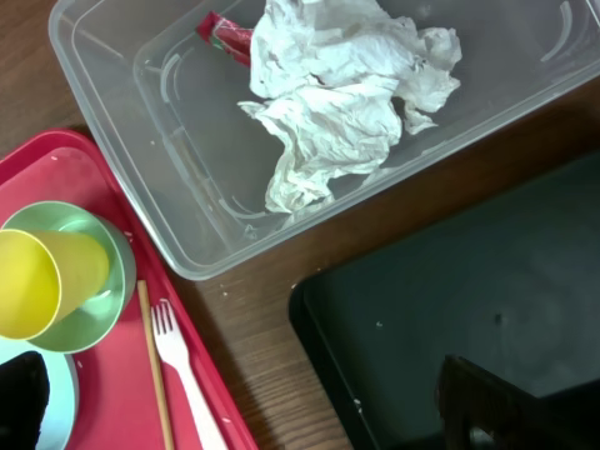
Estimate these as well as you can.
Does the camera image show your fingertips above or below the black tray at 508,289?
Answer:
The fingertips appear below the black tray at 508,289 in the camera image.
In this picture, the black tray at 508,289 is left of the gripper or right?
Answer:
Right, no doubt.
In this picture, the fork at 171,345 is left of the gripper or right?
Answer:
Left, no doubt.
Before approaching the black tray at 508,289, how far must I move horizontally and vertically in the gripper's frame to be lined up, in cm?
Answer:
It's 19.3 cm right and 9.3 cm down.
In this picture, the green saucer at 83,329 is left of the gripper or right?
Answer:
Left, no doubt.
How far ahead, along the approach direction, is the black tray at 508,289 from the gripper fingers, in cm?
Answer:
The black tray at 508,289: 17.6 cm.
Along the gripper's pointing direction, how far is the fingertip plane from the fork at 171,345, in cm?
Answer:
Looks like 19.4 cm.
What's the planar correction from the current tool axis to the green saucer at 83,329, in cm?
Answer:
Move 12.9 cm left and 14.2 cm down.
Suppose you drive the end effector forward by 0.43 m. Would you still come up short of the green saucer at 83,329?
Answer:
no
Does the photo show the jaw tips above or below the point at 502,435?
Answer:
In the photo, the jaw tips are above the point at 502,435.
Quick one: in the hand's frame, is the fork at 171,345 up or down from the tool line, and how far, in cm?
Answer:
You'd move 16.2 cm down.
